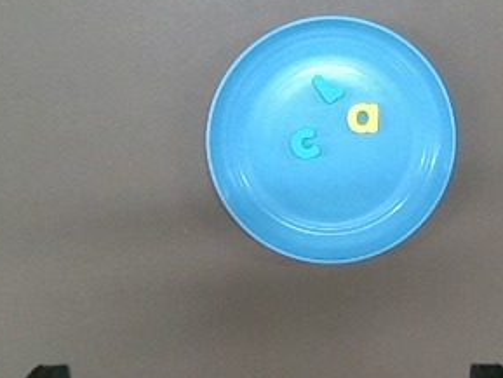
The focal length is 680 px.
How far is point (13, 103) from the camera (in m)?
0.55
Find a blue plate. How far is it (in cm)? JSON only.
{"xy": [331, 133], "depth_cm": 55.4}
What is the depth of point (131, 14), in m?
0.55
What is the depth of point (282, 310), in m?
0.57
